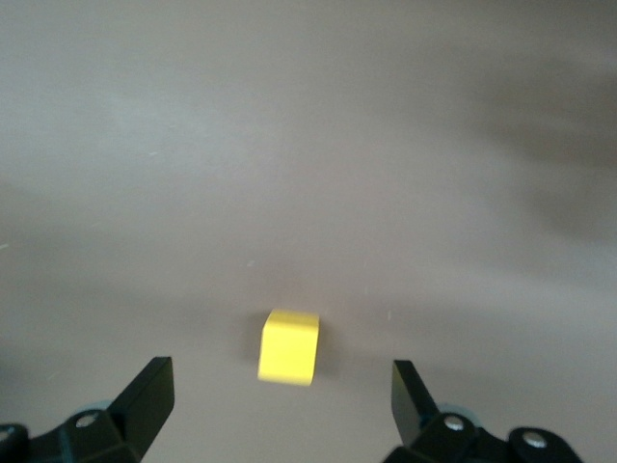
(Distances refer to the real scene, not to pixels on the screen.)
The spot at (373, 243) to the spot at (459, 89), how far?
Straight line: 6.9 in.
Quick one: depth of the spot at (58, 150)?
Estimated at 15.1 in.
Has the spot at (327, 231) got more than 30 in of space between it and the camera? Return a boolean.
false
